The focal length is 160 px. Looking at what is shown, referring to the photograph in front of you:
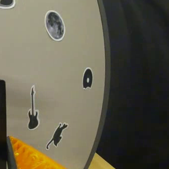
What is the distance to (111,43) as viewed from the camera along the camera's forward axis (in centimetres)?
107.5

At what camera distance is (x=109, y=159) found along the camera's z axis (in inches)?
48.02

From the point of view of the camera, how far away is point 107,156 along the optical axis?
3.935 ft

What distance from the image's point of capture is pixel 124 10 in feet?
3.716

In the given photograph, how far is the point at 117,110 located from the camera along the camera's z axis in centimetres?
115.2

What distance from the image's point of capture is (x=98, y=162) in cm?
75.5
